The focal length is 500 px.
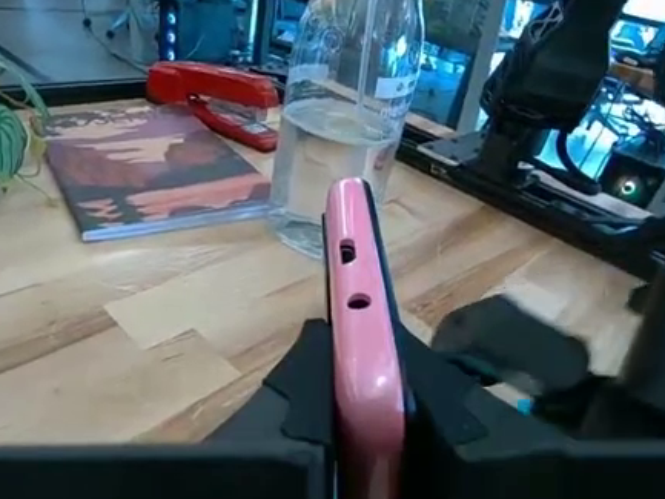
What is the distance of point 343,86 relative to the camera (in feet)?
1.032

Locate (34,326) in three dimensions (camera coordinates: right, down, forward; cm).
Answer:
(-15.8, 4.1, 25.4)

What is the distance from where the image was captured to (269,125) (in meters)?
0.548

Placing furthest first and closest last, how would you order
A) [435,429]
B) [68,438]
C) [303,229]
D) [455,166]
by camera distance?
[455,166], [303,229], [68,438], [435,429]

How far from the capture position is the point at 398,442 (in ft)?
0.252

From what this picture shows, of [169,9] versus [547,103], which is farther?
[169,9]

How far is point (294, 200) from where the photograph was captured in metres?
0.352

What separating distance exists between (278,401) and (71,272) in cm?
27.3

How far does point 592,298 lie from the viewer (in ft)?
1.277

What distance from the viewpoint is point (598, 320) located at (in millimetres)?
365

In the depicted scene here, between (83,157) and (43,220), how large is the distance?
0.096m

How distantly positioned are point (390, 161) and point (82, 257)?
0.215m

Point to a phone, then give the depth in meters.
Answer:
(358, 343), 0.085 meters

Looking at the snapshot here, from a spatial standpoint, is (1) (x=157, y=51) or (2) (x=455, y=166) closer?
(2) (x=455, y=166)

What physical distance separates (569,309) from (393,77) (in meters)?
0.210

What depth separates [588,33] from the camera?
0.419 metres

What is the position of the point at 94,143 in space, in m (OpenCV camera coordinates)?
(-0.211, -0.094, 0.432)

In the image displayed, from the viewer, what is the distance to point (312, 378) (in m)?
0.077
